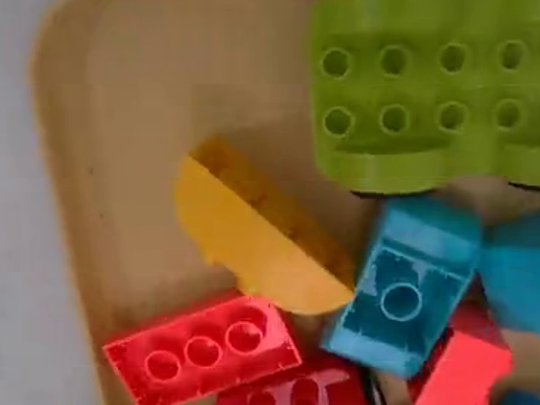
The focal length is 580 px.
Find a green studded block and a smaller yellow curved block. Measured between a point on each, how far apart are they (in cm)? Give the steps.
Green studded block: at (517, 81), depth ≈ 16.2 cm
Smaller yellow curved block: at (248, 226), depth ≈ 16.8 cm
Offset in the image plane ≈ 8.7 cm
Depth offset = 16.8 − 16.2 = 0.6 cm
Straight-line distance = √(offset in the image plane² + depth offset²) = √(8.7² + 0.6²) = 8.7 cm
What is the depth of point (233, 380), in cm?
20.4
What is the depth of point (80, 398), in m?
0.226
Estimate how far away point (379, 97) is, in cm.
16.4
